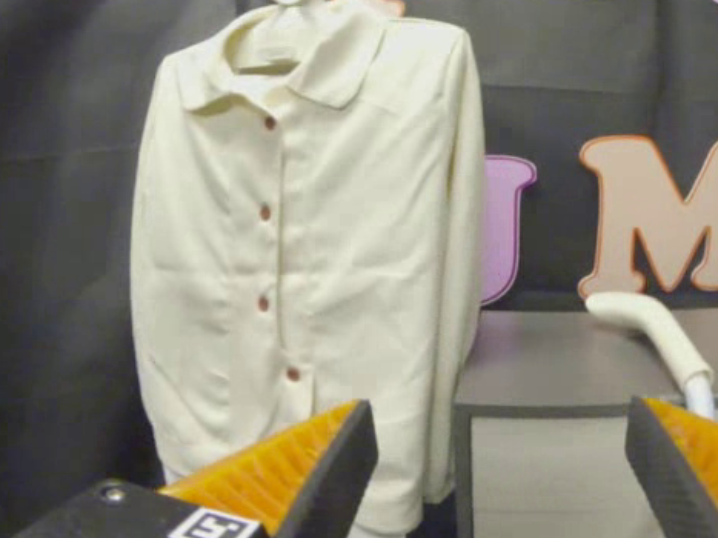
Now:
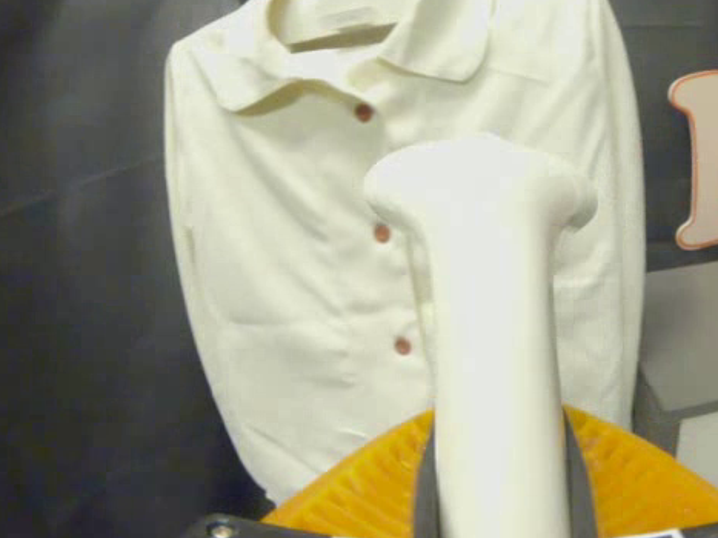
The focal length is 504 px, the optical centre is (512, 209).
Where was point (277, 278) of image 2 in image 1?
[190, 239]
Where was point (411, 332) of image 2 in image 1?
[270, 293]
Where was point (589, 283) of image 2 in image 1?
[405, 277]
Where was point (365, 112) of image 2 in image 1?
[270, 123]
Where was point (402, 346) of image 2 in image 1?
[263, 304]
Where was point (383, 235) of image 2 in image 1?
[266, 215]
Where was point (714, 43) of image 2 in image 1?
[638, 110]
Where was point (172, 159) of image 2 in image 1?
[145, 140]
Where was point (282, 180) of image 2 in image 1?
[210, 165]
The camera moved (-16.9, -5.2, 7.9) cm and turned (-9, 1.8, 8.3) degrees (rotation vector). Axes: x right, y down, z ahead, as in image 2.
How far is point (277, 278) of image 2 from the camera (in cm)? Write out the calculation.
Same point in image 1: (190, 239)
Lens distortion: too large to triangulate
Depth by eye ≈ 38.9 cm
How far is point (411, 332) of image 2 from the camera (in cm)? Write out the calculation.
Same point in image 1: (270, 293)
Lens distortion: too large to triangulate
Depth by eye ≈ 39.0 cm
